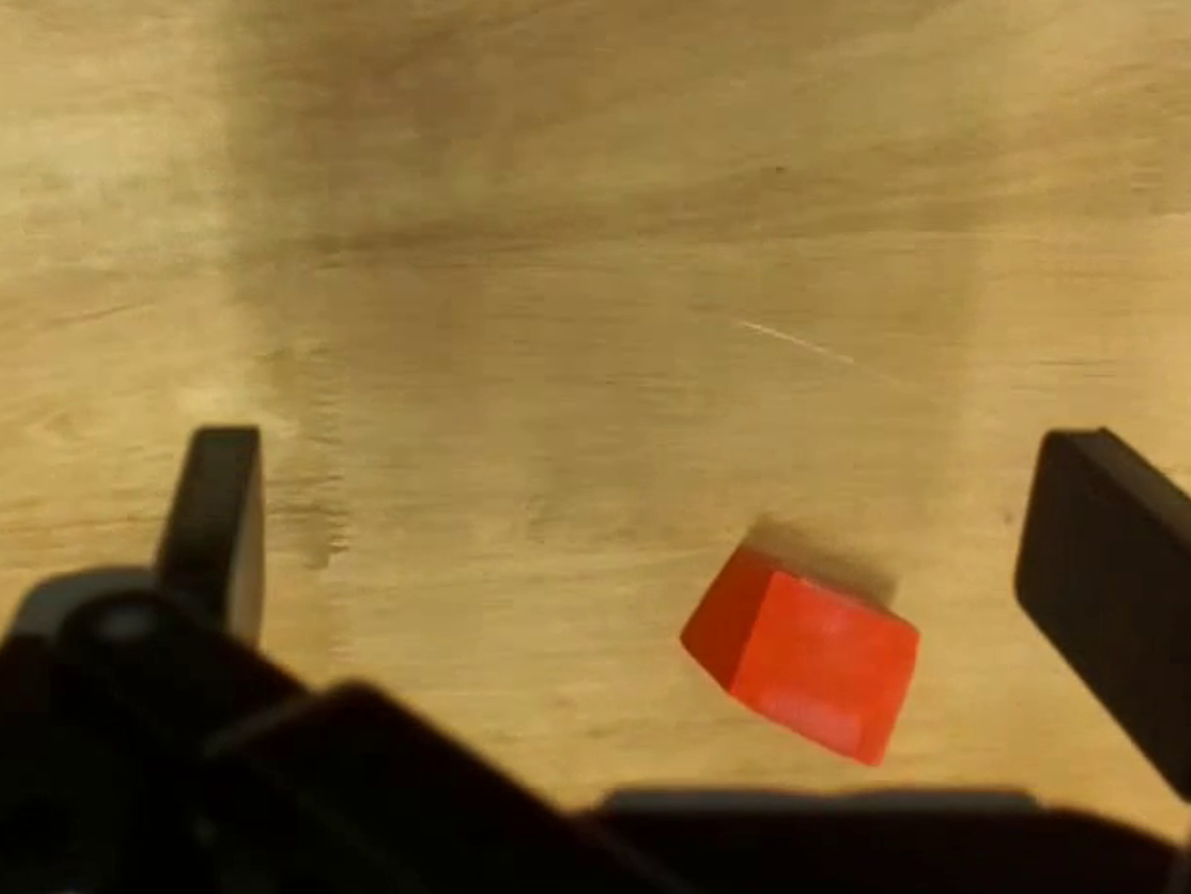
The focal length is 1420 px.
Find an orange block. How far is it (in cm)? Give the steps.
Position in the image: (805, 653)
Opposite edges: (701, 602), (901, 702)
Size in pixels = √((901 - 701)² + (702 - 602)²) = 224 px
Physical size ≈ 5.1 cm
Distance from the camera = focal length × physical size / size in pixels = 1420 × 5.1 / 224 = 32.3 cm
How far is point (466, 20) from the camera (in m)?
0.304
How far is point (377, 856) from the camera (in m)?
0.082
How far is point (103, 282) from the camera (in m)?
0.325
